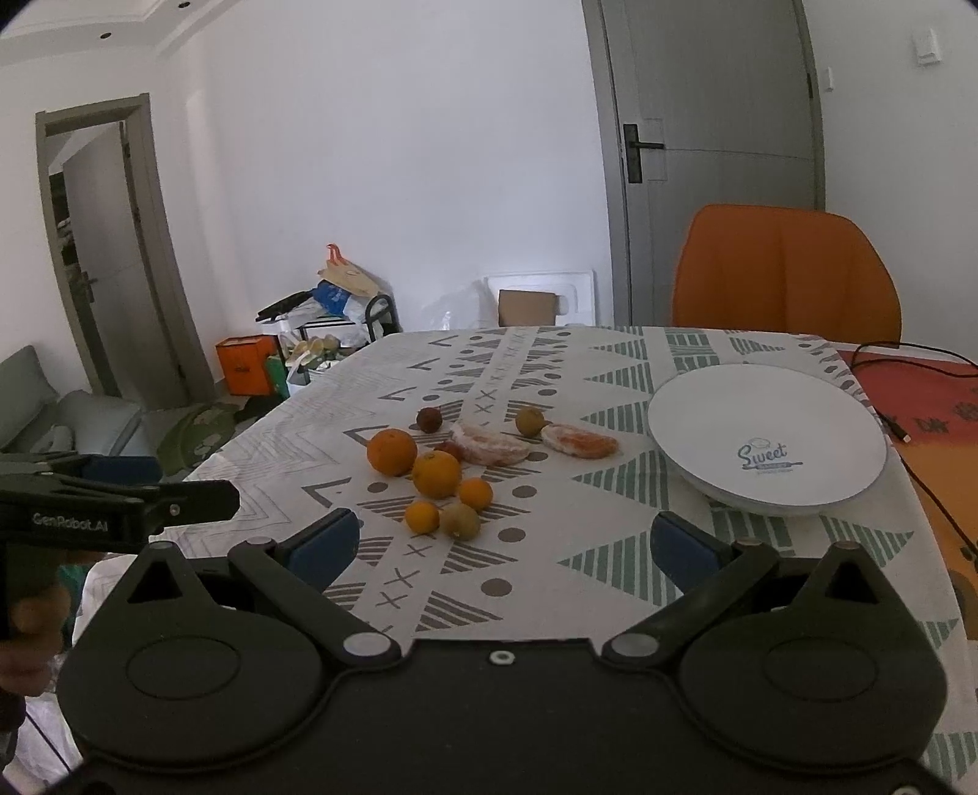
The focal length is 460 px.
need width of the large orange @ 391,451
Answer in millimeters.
I'd estimate 44 millimeters.

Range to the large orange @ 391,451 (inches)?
About 14.5 inches from the camera.

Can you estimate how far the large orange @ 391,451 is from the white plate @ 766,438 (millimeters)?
Straight line: 317 millimeters.

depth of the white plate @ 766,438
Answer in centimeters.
About 34.2 centimeters.

